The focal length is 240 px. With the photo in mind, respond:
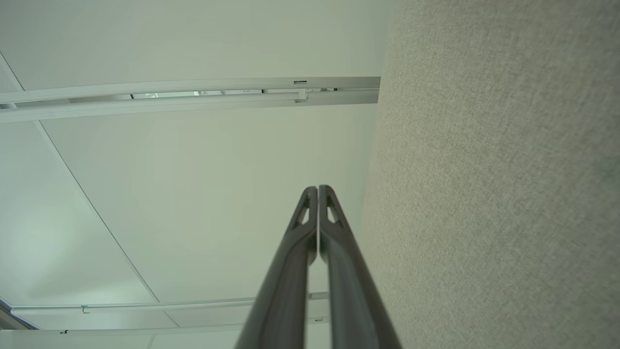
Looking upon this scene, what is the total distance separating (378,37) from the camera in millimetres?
608

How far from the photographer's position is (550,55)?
115 mm

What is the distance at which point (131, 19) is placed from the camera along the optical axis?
558 millimetres

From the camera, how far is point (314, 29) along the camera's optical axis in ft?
1.95

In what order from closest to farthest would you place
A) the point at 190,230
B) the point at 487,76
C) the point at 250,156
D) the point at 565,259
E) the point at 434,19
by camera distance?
the point at 565,259
the point at 487,76
the point at 434,19
the point at 250,156
the point at 190,230

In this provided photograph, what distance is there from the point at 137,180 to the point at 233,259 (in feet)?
1.63

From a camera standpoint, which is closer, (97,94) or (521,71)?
(521,71)

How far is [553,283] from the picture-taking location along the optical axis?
0.390ft

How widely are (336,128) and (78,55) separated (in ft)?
2.38

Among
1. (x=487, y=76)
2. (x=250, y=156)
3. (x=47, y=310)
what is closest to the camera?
(x=487, y=76)

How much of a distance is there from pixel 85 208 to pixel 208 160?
509mm

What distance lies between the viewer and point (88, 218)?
2.825ft

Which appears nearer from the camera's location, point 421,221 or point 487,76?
point 487,76

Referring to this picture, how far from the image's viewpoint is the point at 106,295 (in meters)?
1.13

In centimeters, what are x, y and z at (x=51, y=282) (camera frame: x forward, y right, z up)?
(104.9, -121.4, -50.5)

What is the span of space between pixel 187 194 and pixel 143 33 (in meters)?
0.50

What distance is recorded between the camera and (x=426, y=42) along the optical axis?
229mm

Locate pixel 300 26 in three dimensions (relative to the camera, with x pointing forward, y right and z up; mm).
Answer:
(589, -24, 369)

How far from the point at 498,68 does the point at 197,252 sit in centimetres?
111.2

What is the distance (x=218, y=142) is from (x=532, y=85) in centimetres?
74.0

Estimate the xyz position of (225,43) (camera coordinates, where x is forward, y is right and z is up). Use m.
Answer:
(0.603, -0.216, 0.336)

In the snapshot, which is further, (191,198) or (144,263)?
(144,263)

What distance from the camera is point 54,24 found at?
0.55m
